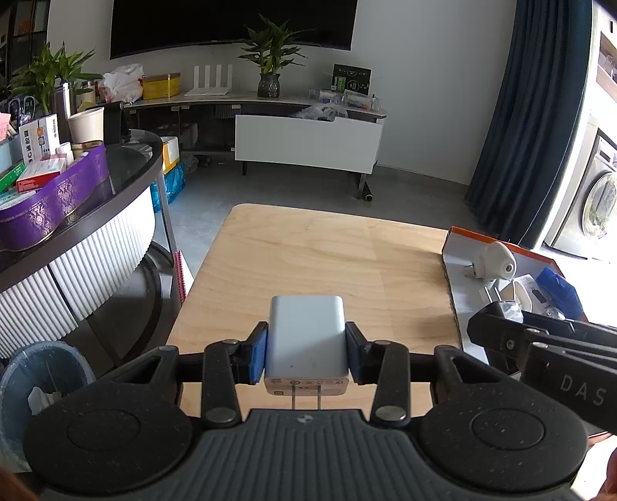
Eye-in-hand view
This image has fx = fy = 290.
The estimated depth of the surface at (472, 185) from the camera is 146 centimetres.
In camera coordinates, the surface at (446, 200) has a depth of 150 centimetres.
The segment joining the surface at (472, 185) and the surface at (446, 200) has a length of 21 centimetres.
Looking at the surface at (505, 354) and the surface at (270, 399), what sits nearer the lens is the surface at (505, 354).
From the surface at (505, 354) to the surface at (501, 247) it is 30 centimetres.
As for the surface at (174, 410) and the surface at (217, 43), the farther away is the surface at (217, 43).
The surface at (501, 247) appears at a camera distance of 34 centimetres.
